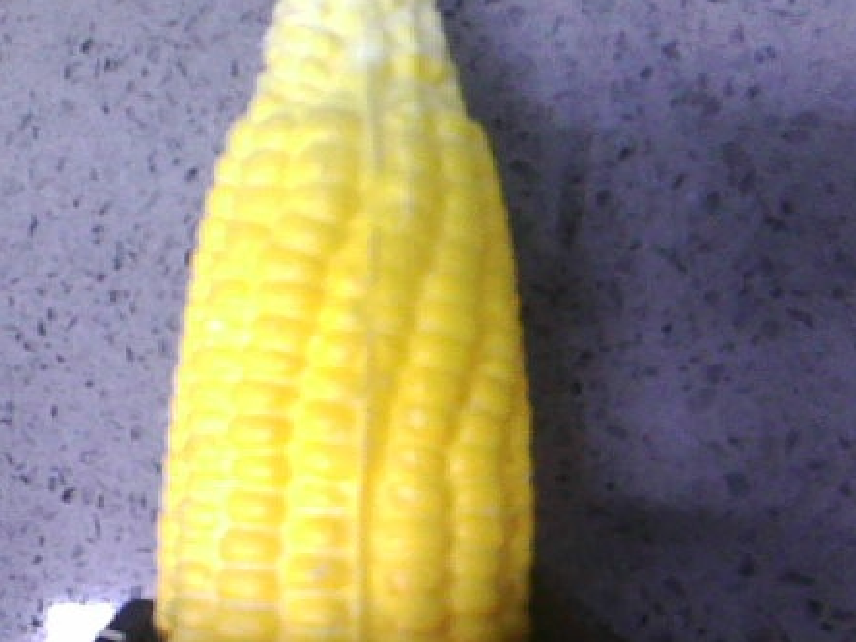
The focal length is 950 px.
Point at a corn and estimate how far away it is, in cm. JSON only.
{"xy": [346, 517], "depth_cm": 9.6}
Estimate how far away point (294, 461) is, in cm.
9.9
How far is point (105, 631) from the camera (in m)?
0.104
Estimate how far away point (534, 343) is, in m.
0.139
